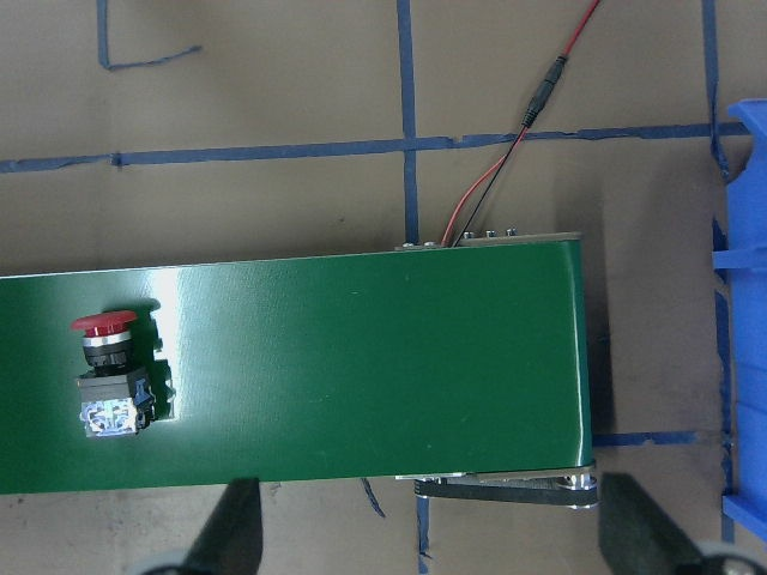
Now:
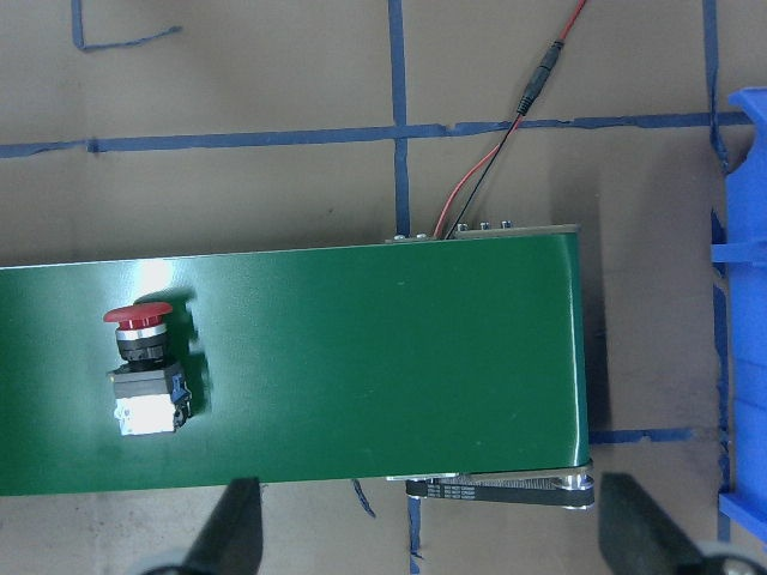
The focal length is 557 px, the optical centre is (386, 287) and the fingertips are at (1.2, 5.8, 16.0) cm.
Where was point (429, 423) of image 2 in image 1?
[435, 424]
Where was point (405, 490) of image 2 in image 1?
[414, 490]
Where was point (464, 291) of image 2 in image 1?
[470, 297]
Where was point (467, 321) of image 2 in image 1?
[473, 326]
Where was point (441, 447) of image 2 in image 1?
[444, 448]
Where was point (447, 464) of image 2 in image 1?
[451, 464]
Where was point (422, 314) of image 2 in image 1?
[429, 319]
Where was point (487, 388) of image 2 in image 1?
[491, 391]
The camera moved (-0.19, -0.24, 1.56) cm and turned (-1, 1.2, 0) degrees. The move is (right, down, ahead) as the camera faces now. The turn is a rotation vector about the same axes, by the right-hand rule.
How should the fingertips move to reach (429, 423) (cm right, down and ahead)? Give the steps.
In image 1: (435, 424)
Lens distortion: small
Without the rotation = (435, 424) rotated by (1, -1.2, 0) degrees = (423, 414)
Parallax in y = 414 - 423 = -9 px, too small to triangulate
Depth ≈ 35.9 cm
Right of the camera = (x - centre x) × depth / focal length = (429 - 386) × 35.9 / 557 = 2.8 cm
Down from the camera = (y - centre y) × depth / focal length = (423 - 287) × 35.9 / 557 = 8.8 cm
From the fingertips = (right, down, depth) - fingertips = (2.8, 8.8, 35.9) - (1.2, 5.8, 16.0) = (1.6, 3.0, 19.9) cm
Between the fingers? no
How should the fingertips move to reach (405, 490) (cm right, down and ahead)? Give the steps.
In image 1: (414, 490)
Lens distortion: small
Without the rotation = (414, 490) rotated by (1, -1.2, 0) degrees = (402, 479)
Parallax in y = 479 - 490 = -11 px
Pixels from centre = 479 - 287 = 192 px
Depth = (focal length × move down - pixels from centre × move ahead) / parallax = (557 × (-0.24) - 192 × 1.56) / (-11) = (-133.68 - 299.52) / (-11) = -433.2 / (-11) = 39.4 cm
Right of the camera = (x - centre x) × depth / focal length = (405 - 386) × 39.4 / 557 = 1.3 cm
Down from the camera = (y - centre y) × depth / focal length = (490 - 287) × 39.4 / 557 = 14.4 cm
From the fingertips = (right, down, depth) - fingertips = (1.3, 14.4, 39.4) - (1.2, 5.8, 16.0) = (0.1, 8.6, 23.4) cm
Between the fingers? no
